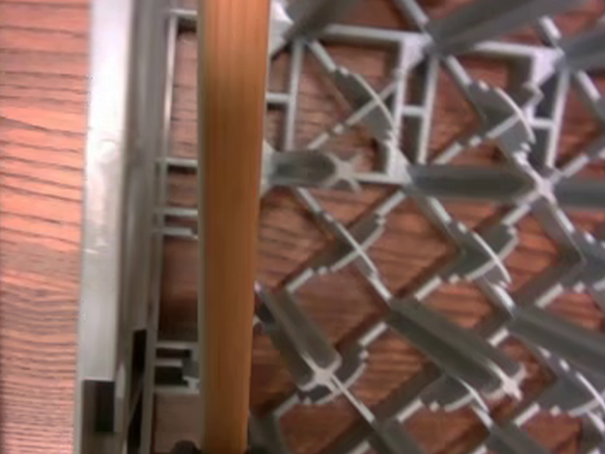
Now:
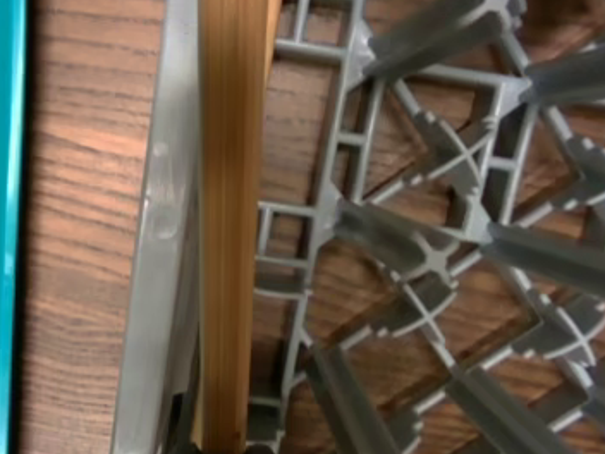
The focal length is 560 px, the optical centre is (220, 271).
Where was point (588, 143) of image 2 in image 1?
[484, 85]
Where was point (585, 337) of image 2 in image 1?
[498, 257]
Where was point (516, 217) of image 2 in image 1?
[431, 157]
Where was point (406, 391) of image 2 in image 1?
[353, 330]
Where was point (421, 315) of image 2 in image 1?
[354, 248]
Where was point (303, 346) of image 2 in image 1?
[253, 294]
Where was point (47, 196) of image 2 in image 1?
[1, 175]
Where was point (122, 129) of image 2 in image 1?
[70, 107]
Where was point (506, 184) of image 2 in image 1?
[419, 129]
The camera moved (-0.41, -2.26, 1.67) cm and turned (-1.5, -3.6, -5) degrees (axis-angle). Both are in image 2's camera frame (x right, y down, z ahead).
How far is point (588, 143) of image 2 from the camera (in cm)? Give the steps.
Same point in image 1: (484, 85)
Lens distortion: small
With the camera's turn undone = (484, 85) rotated by (1.5, 3.6, 5) degrees = (548, 88)
Disparity in y = 88 − 143 = -55 px
Pixels from centre = 88 − 271 = -183 px
Depth = (focal length × move down − pixels from centre × move ahead) ÷ disparity = (560 × (-2.26) − (-183) × 1.67) ÷ (-55) = (-1265.6 − (-305.61)) ÷ (-55) = -959.99 ÷ (-55) = 17.5 cm
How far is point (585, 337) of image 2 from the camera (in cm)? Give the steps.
Same point in image 1: (498, 257)
Lens distortion: small
With the camera's turn undone = (498, 257) rotated by (1.5, 3.6, 5) degrees = (544, 268)
Disparity in y = 268 − 337 = -69 px
Pixels from centre = 268 − 271 = -3 px
Depth = (focal length × move down − pixels from centre × move ahead) ÷ disparity = (560 × (-2.26) − (-3) × 1.67) ÷ (-69) = (-1265.6 − (-5.01)) ÷ (-69) = -1260.59 ÷ (-69) = 18.3 cm
